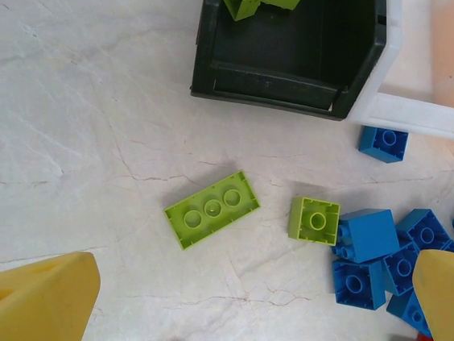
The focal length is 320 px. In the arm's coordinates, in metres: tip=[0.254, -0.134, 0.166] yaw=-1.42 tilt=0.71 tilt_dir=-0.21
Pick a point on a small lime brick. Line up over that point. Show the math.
Small lime brick: at (313, 221)
Going straight down, the gripper lands at: (197, 236)
Error right in the image ≈ 0.087 m
Error up in the image ≈ 0.010 m
Image right, in the arm's axes = (cos(yaw), sin(yaw)) = (cos(-1.42), sin(-1.42)) = (0.150, -0.989)
Image up, in the arm's axes = (-sin(yaw), cos(yaw)) = (0.989, 0.150)
Move = error right × image right + error up × image up = 0.087 × (0.150, -0.989) + 0.010 × (0.989, 0.150) = (0.023, -0.085) m
Goal = tip + move = (0.254, -0.134) + (0.023, -0.085) = (0.277, -0.219) m
Length of the move = √(0.023² + (-0.085)²) = 0.088 m
Lined up already (within 0.02 m)? 0.088 ≥ 0.02, so no
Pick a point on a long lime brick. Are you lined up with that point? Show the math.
Long lime brick: at (212, 209)
Going straight down, the gripper lands at: (197, 236)
Error right in the image ≈ 0.010 m
Error up in the image ≈ 0.020 m
Image right, in the arm's axes = (cos(yaw), sin(yaw)) = (cos(-1.42), sin(-1.42)) = (0.150, -0.989)
Image up, in the arm's axes = (-sin(yaw), cos(yaw)) = (0.989, 0.150)
Move = error right × image right + error up × image up = 0.010 × (0.150, -0.989) + 0.020 × (0.989, 0.150) = (0.021, -0.007) m
Goal = tip + move = (0.254, -0.134) + (0.021, -0.007) = (0.275, -0.141) m
Length of the move = √(0.021² + (-0.007)²) = 0.022 m
Lined up (within 0.02 m)? 0.022 ≥ 0.02, so no
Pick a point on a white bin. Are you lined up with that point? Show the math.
White bin: at (418, 112)
Going straight down, the gripper lands at: (197, 236)
Error right in the image ≈ 0.167 m
Error up in the image ≈ 0.094 m
Image right, in the arm's axes = (cos(yaw), sin(yaw)) = (cos(-1.42), sin(-1.42)) = (0.150, -0.989)
Image up, in the arm's axes = (-sin(yaw), cos(yaw)) = (0.989, 0.150)
Move = error right × image right + error up × image up = 0.167 × (0.150, -0.989) + 0.094 × (0.989, 0.150) = (0.118, -0.151) m
Goal = tip + move = (0.254, -0.134) + (0.118, -0.151) = (0.372, -0.285) m
Length of the move = √(0.118² + (-0.151)²) = 0.192 m
Lined up (within 0.02 m)? 0.192 ≥ 0.02, so no
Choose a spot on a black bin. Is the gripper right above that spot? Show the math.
Black bin: at (274, 88)
Going straight down, the gripper lands at: (197, 236)
Error right in the image ≈ 0.046 m
Error up in the image ≈ 0.102 m
Image right, in the arm's axes = (cos(yaw), sin(yaw)) = (cos(-1.42), sin(-1.42)) = (0.150, -0.989)
Image up, in the arm's axes = (-sin(yaw), cos(yaw)) = (0.989, 0.150)
Move = error right × image right + error up × image up = 0.046 × (0.150, -0.989) + 0.102 × (0.989, 0.150) = (0.108, -0.030) m
Goal = tip + move = (0.254, -0.134) + (0.108, -0.030) = (0.362, -0.164) m
Length of the move = √(0.108² + (-0.030)²) = 0.112 m
Lined up (within 0.02 m)? 0.112 ≥ 0.02, so no
